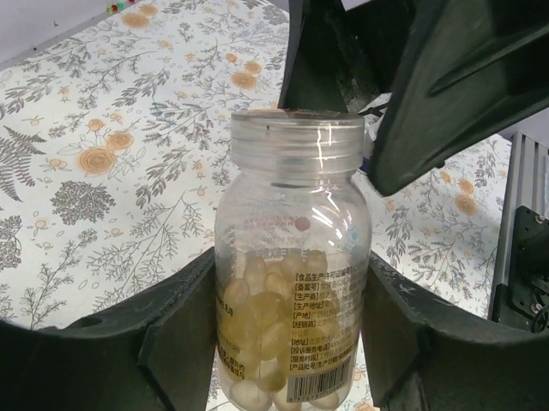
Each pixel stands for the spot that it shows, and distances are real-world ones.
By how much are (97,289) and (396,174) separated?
1.134 feet

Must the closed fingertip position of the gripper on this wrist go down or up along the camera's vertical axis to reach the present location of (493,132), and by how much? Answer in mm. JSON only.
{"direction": "up", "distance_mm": 45}

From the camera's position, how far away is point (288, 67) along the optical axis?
18.8 cm

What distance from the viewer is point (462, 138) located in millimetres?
123

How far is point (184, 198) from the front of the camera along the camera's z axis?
1.486 ft

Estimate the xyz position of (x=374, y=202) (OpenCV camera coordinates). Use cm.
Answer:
(14.4, -0.4, 52.4)

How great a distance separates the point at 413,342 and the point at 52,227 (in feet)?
1.356

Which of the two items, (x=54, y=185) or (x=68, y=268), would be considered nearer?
(x=68, y=268)

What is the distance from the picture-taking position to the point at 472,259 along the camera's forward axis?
511 millimetres

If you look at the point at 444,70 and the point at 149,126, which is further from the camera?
the point at 149,126

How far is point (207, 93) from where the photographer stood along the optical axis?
0.560m

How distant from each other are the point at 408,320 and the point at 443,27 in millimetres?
87

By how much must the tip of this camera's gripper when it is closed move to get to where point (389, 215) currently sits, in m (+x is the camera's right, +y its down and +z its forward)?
(0.157, -0.006, 0.369)

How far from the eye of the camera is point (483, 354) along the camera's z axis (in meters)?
0.047

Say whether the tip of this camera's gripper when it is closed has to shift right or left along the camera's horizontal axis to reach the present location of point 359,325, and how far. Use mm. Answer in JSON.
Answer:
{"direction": "right", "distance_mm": 21}

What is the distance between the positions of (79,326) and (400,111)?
3.93 inches

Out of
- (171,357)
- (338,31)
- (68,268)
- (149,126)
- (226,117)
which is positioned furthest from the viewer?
(226,117)

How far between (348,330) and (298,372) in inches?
0.74

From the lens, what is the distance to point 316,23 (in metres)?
0.186

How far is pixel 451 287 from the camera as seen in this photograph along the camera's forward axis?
0.476m

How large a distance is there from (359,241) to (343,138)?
31 millimetres

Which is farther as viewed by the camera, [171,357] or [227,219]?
[227,219]

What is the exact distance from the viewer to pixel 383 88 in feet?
0.686

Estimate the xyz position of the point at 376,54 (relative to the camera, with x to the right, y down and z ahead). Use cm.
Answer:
(5.6, -8.2, 19.8)

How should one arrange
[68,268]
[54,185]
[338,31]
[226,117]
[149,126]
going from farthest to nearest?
[226,117], [149,126], [54,185], [68,268], [338,31]

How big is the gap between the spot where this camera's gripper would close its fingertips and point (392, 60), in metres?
0.120

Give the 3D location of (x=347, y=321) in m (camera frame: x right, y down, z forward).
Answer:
(0.022, 0.034, 0.108)
